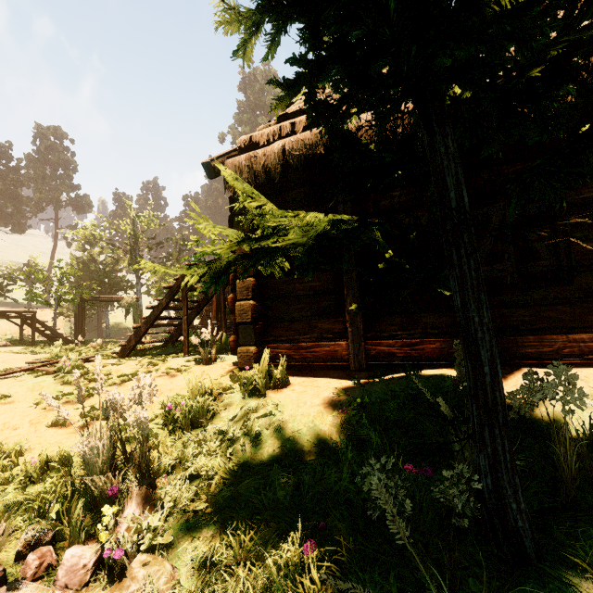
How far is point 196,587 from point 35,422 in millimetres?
3946

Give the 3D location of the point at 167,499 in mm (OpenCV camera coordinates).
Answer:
(-1010, 1589, 2316)

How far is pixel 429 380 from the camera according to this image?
331cm

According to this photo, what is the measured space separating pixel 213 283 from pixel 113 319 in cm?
4833

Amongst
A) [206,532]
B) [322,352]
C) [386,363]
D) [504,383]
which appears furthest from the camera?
[322,352]

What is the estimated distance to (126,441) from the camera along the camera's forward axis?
11.5ft

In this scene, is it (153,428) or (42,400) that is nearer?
(153,428)

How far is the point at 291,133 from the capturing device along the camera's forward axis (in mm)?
5254

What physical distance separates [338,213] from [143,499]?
4091 mm

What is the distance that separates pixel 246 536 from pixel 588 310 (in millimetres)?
4278

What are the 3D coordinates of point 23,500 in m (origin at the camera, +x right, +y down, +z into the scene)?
(-2.41, 1.81, 2.62)

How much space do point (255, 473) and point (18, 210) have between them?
195ft

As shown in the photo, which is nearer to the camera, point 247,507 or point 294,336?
point 247,507

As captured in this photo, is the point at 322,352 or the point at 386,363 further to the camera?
the point at 322,352

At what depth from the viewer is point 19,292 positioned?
5500cm

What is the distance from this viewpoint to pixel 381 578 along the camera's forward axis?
1587mm

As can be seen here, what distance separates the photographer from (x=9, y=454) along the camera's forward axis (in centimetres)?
338

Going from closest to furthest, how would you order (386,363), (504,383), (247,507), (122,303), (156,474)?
(247,507), (156,474), (504,383), (386,363), (122,303)

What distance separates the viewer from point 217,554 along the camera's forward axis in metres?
1.99

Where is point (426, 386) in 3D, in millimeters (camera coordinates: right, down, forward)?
(1412, 980, 3217)

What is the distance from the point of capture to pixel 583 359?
11.3 ft

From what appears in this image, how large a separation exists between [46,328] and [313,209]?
2029 centimetres

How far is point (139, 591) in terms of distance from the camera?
5.68ft
